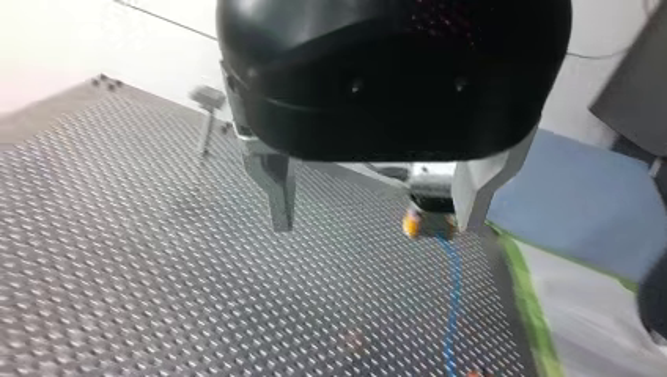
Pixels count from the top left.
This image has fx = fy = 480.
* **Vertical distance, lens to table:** 374 millimeters
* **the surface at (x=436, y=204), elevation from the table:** 159 millimeters
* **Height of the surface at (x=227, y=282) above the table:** 0 millimeters
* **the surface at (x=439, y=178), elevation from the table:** 218 millimeters
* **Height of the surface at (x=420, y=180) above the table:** 210 millimeters
